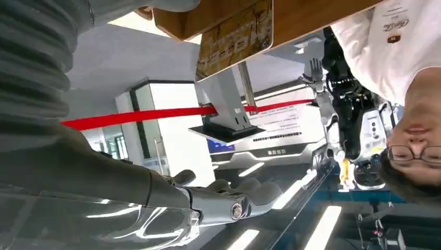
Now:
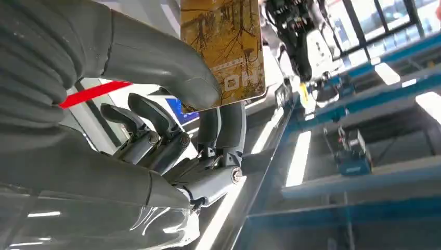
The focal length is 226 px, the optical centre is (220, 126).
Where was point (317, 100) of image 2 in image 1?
[359, 182]
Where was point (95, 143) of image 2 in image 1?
[128, 148]
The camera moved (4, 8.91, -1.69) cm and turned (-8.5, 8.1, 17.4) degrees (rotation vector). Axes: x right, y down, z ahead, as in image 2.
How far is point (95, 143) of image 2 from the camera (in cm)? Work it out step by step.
Match in image 1: (128, 148)
Lens distortion: small
Corrected for the turn = (128, 148) rotated by (8.5, -8.1, -17.4) degrees = (97, 148)
Shift in y = 148 - 143 = 5 px, too small to triangulate
Estimated depth ≈ 378.6 cm
